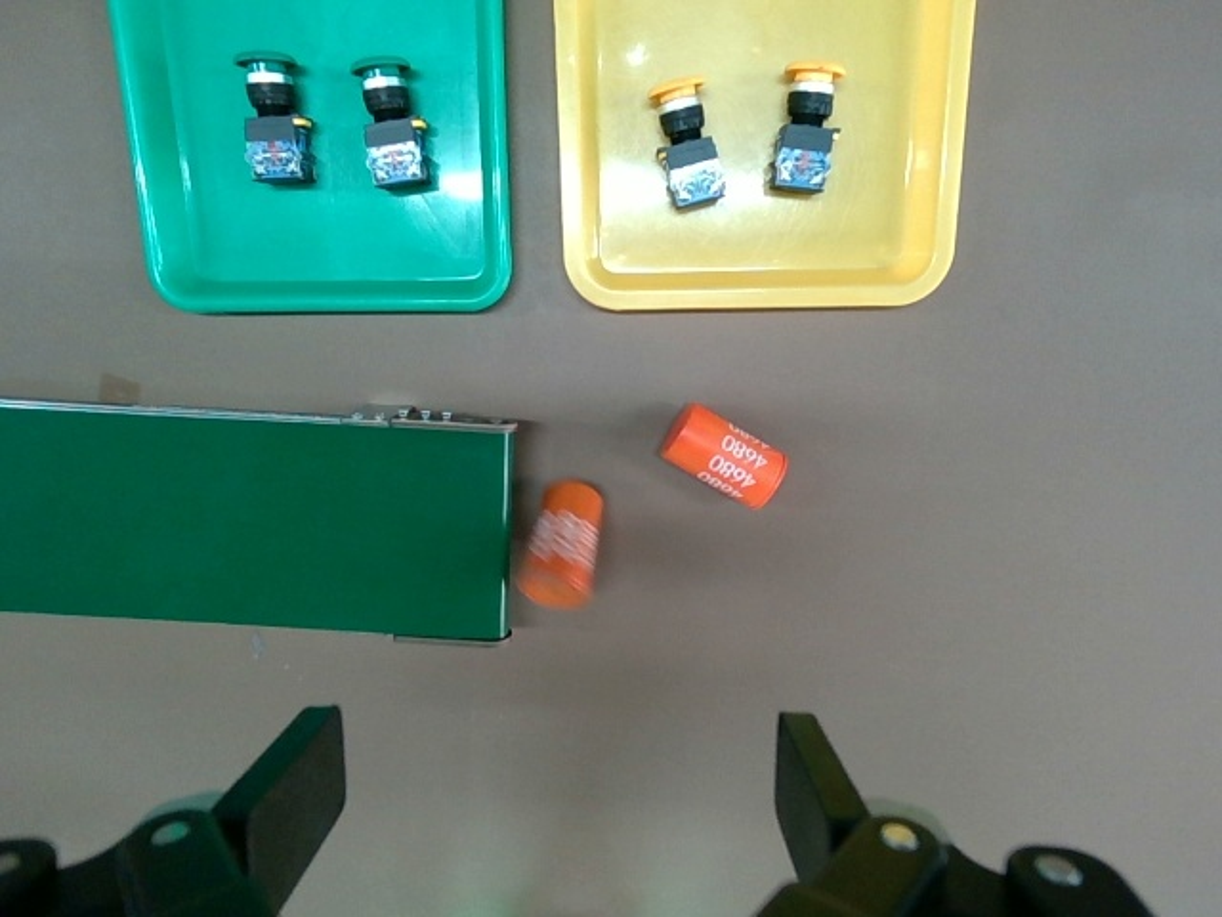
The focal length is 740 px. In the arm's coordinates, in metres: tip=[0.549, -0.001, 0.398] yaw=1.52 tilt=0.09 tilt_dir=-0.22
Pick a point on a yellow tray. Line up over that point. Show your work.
Yellow tray: pixel (764, 258)
Going straight down, the gripper lands at: (604, 432)
Error right in the image ≈ 0.116 m
Error up in the image ≈ 0.125 m
Image right, in the arm's axes = (cos(yaw), sin(yaw)) = (cos(1.52), sin(1.52)) = (0.051, 0.999)
Image up, in the arm's axes = (-sin(yaw), cos(yaw)) = (-0.999, 0.051)
Move = error right × image right + error up × image up = 0.116 × (0.051, 0.999) + 0.125 × (-0.999, 0.051) = (-0.119, 0.122) m
Target = tip + move = (0.549, -0.001) + (-0.119, 0.122) = (0.430, 0.121) m
Distance to move = √((-0.119)² + 0.122²) = 0.170 m
Lined up before moving (within 0.02 m)? 0.170 ≥ 0.02, so no
